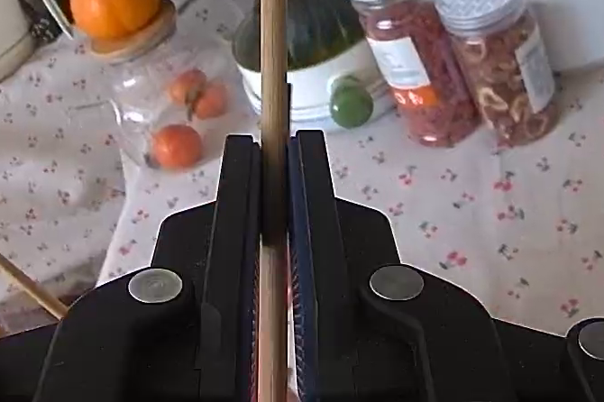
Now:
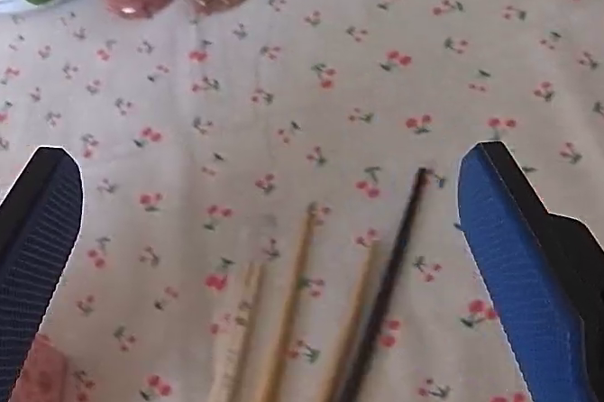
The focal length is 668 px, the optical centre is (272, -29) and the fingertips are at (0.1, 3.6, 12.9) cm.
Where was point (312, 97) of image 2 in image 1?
out of view
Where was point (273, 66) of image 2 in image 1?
[576, 198]
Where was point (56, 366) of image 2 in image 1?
out of view
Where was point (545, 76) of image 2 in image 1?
out of view
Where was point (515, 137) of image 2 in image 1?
out of view
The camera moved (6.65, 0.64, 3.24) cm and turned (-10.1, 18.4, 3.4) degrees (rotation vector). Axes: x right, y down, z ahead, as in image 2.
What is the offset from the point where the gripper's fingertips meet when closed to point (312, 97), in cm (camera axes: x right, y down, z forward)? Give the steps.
Same point in image 1: out of view, so can't triangulate
Depth by eye ~ 36.9 cm
Right of the camera = (x - centre x) * depth / focal length = (312 - 272) * 36.9 / 668 = 2.2 cm
Down from the camera = (y - centre y) * depth / focal length = (97 - (-29)) * 36.9 / 668 = 7.0 cm
From the fingertips = (right, down, depth) - fingertips = (2.2, 7.0, 36.9) - (0.1, 3.6, 12.9) = (2.1, 3.4, 24.0) cm
Would the fingertips close on that exact spot? no
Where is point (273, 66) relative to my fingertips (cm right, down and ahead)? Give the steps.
Same point in image 1: (576, 198)
Lens distortion: too large to triangulate
Depth by eye ~ 39.5 cm
Right of the camera = (x - centre x) * depth / focal length = (273 - 272) * 39.5 / 668 = 0.1 cm
Down from the camera = (y - centre y) * depth / focal length = (66 - (-29)) * 39.5 / 668 = 5.6 cm
From the fingertips = (right, down, depth) - fingertips = (0.1, 5.6, 39.5) - (0.1, 3.6, 12.9) = (0.0, 2.0, 26.6) cm
Would the fingertips close on that exact spot? no
